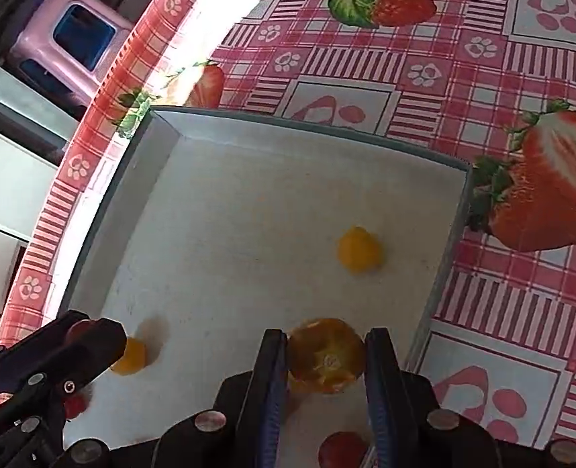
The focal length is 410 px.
What's the range from the camera to the surface at (541, 322) in m?
0.153 m
How far back from the surface at (474, 387) is the surface at (499, 7) along the optical axis in m?
0.053 m
Give a pixel on the strawberry-patterned tablecloth, and its distance along the optical axis in m.
(556, 9), 0.190 m
